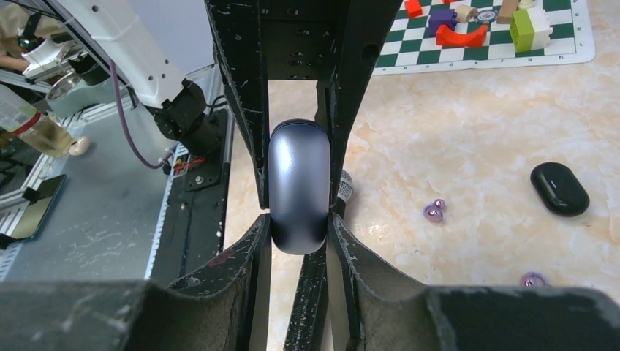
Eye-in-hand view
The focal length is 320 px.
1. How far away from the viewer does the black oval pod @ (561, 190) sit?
0.333 m
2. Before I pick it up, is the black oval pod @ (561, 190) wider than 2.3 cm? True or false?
true
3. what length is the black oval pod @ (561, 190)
0.064 m
